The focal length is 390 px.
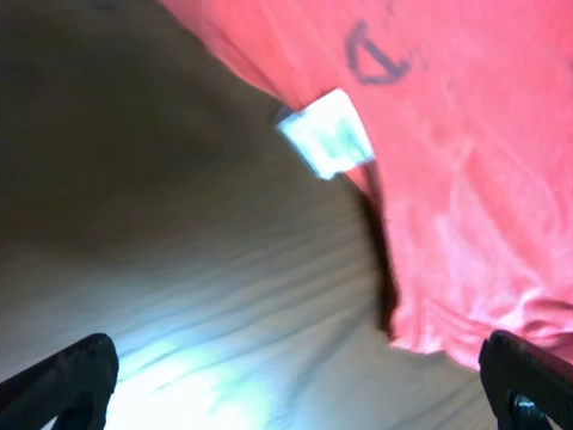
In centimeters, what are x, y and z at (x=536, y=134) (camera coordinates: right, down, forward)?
(16.6, -5.3, 24.9)

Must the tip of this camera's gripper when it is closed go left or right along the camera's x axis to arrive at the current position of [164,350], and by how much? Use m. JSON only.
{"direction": "left", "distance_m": 0.051}

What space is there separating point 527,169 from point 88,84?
9.86 inches

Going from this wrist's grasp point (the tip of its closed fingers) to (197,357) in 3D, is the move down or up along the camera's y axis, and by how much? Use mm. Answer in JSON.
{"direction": "down", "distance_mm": 25}

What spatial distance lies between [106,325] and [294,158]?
0.103 m

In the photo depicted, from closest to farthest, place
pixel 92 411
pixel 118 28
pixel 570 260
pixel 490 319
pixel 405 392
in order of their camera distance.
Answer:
pixel 92 411
pixel 118 28
pixel 405 392
pixel 490 319
pixel 570 260

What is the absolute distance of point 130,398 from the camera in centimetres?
15.0

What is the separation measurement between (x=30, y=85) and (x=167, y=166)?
5.3 cm

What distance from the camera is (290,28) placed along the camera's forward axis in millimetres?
176

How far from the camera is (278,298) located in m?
0.175

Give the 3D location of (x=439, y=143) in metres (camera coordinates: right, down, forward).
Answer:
(0.086, -0.040, 0.213)

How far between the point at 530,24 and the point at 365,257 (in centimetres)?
19.7

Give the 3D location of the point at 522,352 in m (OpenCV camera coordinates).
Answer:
(0.049, 0.029, 0.078)

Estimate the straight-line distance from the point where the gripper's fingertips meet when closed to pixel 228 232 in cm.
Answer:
8.1

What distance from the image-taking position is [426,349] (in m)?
0.210

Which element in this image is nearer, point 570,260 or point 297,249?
point 297,249

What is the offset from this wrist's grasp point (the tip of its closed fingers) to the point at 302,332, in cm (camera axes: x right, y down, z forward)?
(0.5, 2.1, 8.5)

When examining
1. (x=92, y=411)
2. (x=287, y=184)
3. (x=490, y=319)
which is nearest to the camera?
(x=92, y=411)

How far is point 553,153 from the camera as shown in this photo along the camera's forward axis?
0.256m

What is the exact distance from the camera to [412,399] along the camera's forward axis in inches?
8.12

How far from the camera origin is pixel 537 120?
0.249 meters

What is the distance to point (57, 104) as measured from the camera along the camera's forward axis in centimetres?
14.1

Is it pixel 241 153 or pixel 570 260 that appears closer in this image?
pixel 241 153

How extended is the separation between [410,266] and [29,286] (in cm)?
17.0

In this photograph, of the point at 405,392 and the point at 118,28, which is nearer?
the point at 118,28

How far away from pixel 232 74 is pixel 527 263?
0.710 feet

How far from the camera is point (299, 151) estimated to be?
180 mm
